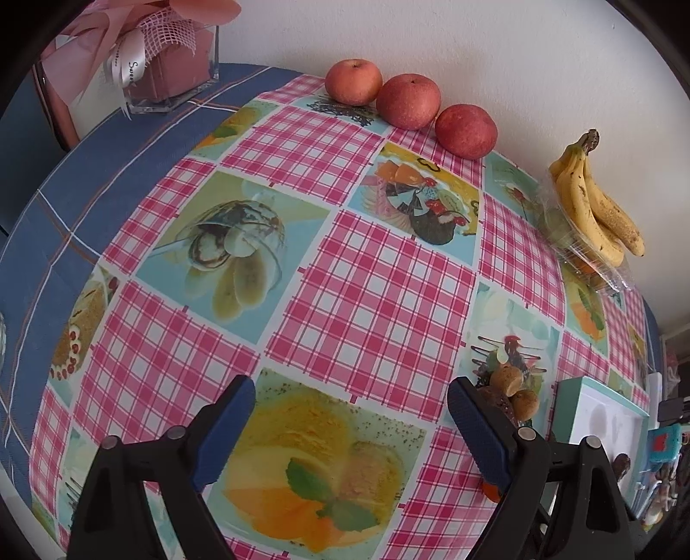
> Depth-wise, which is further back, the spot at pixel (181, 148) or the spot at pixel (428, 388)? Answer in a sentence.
Seen from the camera, of the spot at pixel (181, 148) and the spot at pixel (428, 388) the further one is the spot at pixel (181, 148).
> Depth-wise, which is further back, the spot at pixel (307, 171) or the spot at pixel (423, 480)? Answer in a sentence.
Seen from the camera, of the spot at pixel (307, 171) and the spot at pixel (423, 480) the further one is the spot at pixel (307, 171).
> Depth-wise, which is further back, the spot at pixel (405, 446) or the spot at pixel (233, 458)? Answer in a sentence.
Seen from the camera, of the spot at pixel (405, 446) and the spot at pixel (233, 458) the further one is the spot at pixel (405, 446).
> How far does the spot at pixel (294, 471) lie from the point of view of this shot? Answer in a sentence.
The spot at pixel (294, 471) is at a depth of 0.133 m.
